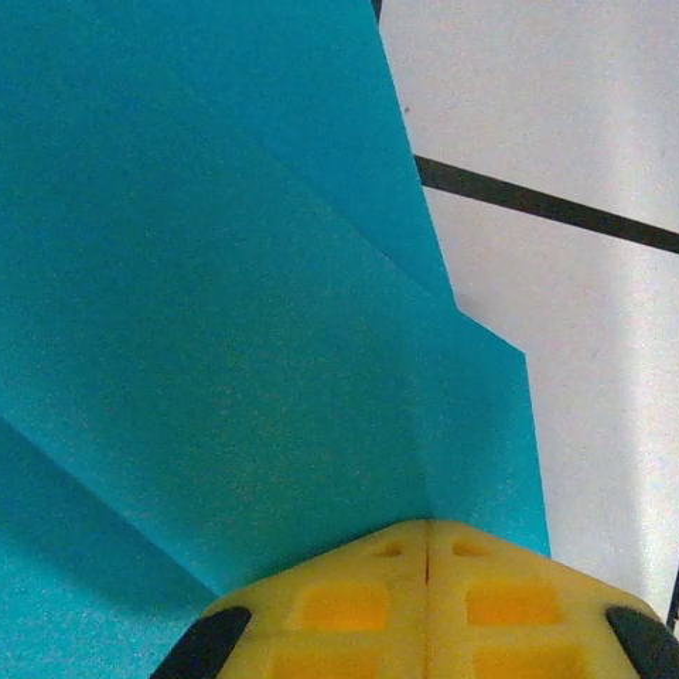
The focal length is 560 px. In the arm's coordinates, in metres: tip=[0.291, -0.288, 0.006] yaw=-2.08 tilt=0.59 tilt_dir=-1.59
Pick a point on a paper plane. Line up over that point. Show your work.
Paper plane: pixel (218, 326)
Spot straight below the gripper: (421, 546)
Gap right in the image ≈ -0.030 m
Gap up in the image ≈ 0.041 m
Image right, in the arm's axes = (cos(yaw), sin(yaw)) = (cos(-2.08), sin(-2.08)) = (-0.487, -0.873)
Image up, in the arm's axes = (-sin(yaw), cos(yaw)) = (0.873, -0.487)
Move = gap right × image right + gap up × image up = -0.030 × (-0.487, -0.873) + 0.041 × (0.873, -0.487) = (0.050, 0.006) m
New position = tip + move = (0.291, -0.288) + (0.050, 0.006) = (0.341, -0.282) m
Length of the move = √(0.050² + 0.006²) = 0.050 m
Lined up to begin with (within 0.02 m)? 0.050 ≥ 0.02, so no
